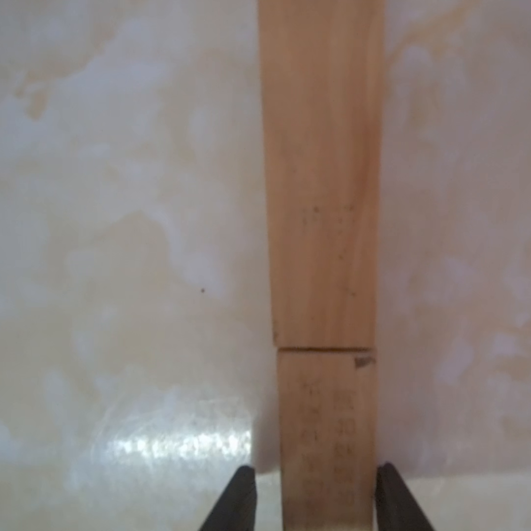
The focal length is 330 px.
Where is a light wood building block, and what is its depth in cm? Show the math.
Location: (319, 38)
Edge pixels: (265, 174), (378, 174)
Apparent size = 378 - 265 = 113 px
Actual size ≈ 2.3 cm
Distance = focal length · actual size / apparent size = 330 · 2.3 / 113 = 6.7 cm
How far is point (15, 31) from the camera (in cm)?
7.8
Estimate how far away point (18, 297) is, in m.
0.093
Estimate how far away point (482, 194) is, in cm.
8.1
